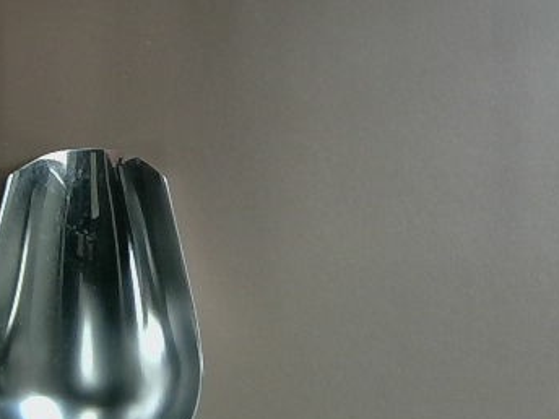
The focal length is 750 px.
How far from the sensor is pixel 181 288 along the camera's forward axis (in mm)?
330

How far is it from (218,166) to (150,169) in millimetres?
38

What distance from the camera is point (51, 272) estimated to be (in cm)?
32.3

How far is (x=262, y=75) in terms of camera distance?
361mm

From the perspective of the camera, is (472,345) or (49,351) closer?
(49,351)

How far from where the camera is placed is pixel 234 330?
1.198 feet

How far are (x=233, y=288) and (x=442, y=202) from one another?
0.367 ft

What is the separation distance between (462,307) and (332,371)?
0.07 metres

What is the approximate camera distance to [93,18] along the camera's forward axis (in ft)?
1.13

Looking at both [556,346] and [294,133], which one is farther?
[556,346]

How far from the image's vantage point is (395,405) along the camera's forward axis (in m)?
0.38

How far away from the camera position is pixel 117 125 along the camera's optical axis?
1.144ft

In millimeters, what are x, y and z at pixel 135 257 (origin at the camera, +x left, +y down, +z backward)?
(64, 21, -333)

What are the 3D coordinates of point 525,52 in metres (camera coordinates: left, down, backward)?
(-0.123, -0.079, -0.385)

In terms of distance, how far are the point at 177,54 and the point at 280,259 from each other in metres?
0.11

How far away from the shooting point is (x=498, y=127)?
384 millimetres

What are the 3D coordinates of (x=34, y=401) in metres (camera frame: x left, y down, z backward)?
(0.104, 0.082, -0.319)

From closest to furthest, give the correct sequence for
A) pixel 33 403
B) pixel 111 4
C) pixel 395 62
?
pixel 33 403 < pixel 111 4 < pixel 395 62

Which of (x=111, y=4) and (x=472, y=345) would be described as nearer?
(x=111, y=4)

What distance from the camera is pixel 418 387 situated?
1.259 feet

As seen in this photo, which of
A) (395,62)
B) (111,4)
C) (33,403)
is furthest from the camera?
(395,62)

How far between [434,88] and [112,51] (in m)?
0.16
